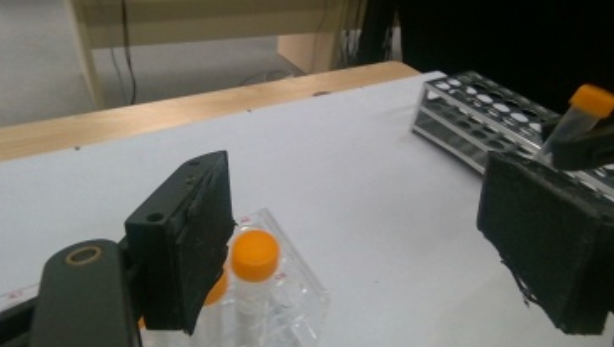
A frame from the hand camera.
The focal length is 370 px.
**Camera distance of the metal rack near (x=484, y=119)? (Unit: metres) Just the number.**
0.40

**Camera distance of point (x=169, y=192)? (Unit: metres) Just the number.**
0.08

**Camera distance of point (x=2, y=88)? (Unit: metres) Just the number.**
1.72

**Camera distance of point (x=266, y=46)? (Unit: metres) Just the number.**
2.45

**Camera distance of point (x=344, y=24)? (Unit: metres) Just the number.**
1.81

